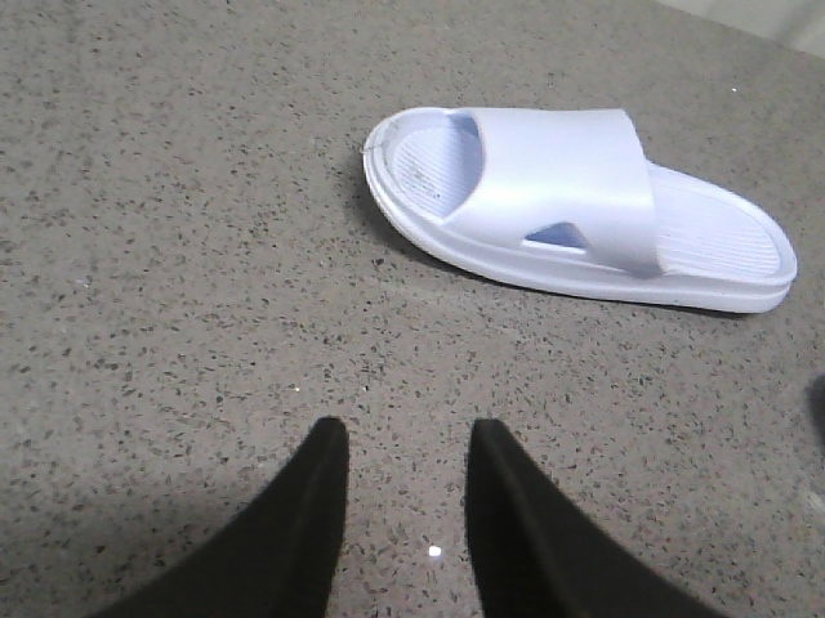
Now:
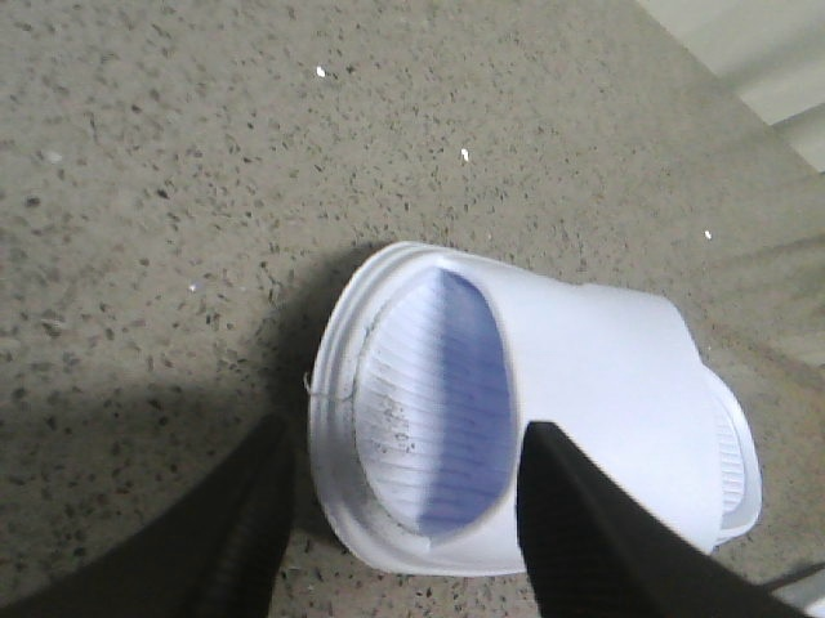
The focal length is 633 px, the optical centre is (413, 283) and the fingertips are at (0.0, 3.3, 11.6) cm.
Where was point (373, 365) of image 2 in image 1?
[404, 152]
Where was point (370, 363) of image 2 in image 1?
[401, 150]
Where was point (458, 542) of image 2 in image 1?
[457, 213]
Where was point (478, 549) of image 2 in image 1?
[474, 221]
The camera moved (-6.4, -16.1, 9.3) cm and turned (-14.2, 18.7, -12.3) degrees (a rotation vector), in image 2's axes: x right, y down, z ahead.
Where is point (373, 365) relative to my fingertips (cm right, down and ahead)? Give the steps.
Same point in image 1: (404, 152)
Lens distortion: small
Without the rotation = (404, 152) rotated by (14.2, -18.7, 12.3) degrees = (231, -60)
Parallax in y = -60 - 365 = -425 px
Pixels from centre = -60 - 283 = -343 px
Depth = (focal length · move down - pixels from centre · move ahead) / parallax = (633 · (-16.1) - (-343) · 9.3) / (-425) = (-10191.3 - (-3189.9)) / (-425) = -7001.4 / (-425) = 16.5 cm
Right of the camera = (x - centre x) · depth / focal length = (373 - 413) · 16.5 / 633 = -1.0 cm
Down from the camera = (y - centre y) · depth / focal length = (365 - 283) · 16.5 / 633 = 2.1 cm
From the fingertips = (right, down, depth) - fingertips = (-1.0, 2.1, 16.5) - (0.0, 3.3, 11.6) = (-1.0, -1.2, 4.9) cm
Would the fingertips close on that exact spot? no
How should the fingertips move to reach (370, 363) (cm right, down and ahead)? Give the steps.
Same point in image 1: (401, 150)
Lens distortion: small
Without the rotation = (401, 150) rotated by (14.2, -18.7, 12.3) degrees = (227, -64)
Parallax in y = -64 - 363 = -427 px
Pixels from centre = -64 - 283 = -347 px
Depth = (focal length · move down - pixels from centre · move ahead) / parallax = (633 · (-16.1) - (-347) · 9.3) / (-427) = (-10191.3 - (-3227.1)) / (-427) = -6964.2 / (-427) = 16.3 cm
Right of the camera = (x - centre x) · depth / focal length = (370 - 413) · 16.3 / 633 = -1.1 cm
Down from the camera = (y - centre y) · depth / focal length = (363 - 283) · 16.3 / 633 = 2.1 cm
From the fingertips = (right, down, depth) - fingertips = (-1.1, 2.1, 16.3) - (0.0, 3.3, 11.6) = (-1.1, -1.2, 4.7) cm
Would the fingertips close on that exact spot? no
